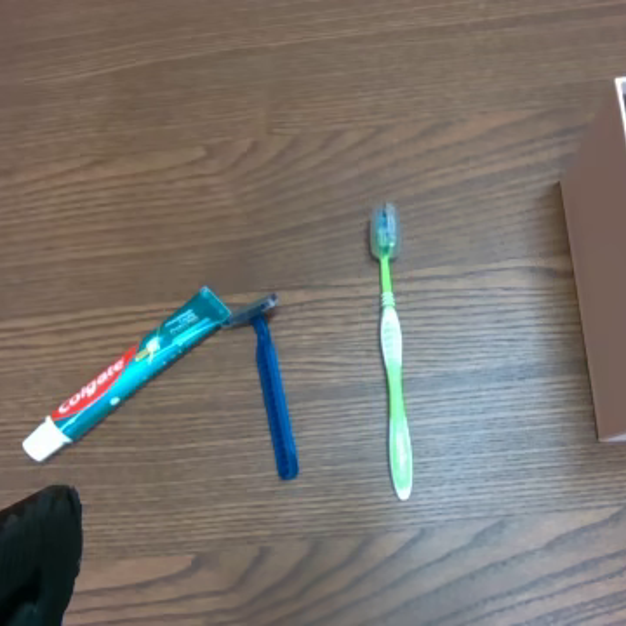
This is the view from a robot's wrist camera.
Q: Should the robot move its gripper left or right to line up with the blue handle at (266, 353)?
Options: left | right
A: left
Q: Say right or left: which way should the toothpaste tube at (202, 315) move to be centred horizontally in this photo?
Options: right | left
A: right
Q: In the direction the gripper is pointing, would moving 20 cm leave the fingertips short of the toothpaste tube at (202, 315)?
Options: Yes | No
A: Yes
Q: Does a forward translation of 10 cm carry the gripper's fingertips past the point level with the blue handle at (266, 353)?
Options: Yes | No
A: No
